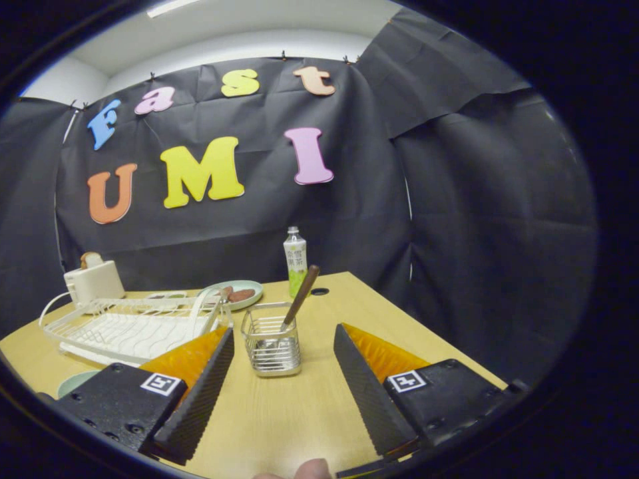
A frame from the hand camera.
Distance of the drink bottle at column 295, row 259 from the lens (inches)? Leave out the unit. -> 21.9
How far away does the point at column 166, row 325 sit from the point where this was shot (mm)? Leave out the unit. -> 355
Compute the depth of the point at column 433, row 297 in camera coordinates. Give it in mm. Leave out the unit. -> 818
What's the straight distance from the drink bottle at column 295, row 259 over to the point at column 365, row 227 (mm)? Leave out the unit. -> 481
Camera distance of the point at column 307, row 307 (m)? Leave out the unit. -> 0.508
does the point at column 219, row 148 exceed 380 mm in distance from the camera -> Yes.
